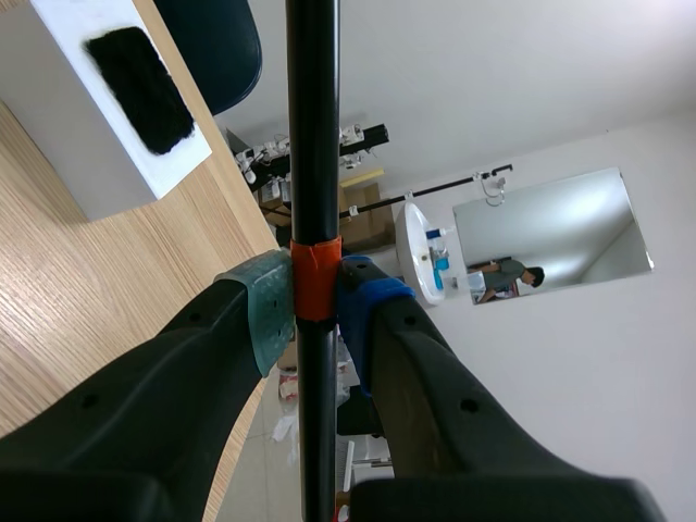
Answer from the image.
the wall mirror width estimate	0.607 m
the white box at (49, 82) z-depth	0.307 m
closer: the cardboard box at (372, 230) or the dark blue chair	The dark blue chair
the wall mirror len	0.956 m
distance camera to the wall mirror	2.420 m
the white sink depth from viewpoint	2.274 m
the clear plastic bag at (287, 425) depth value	2.108 m
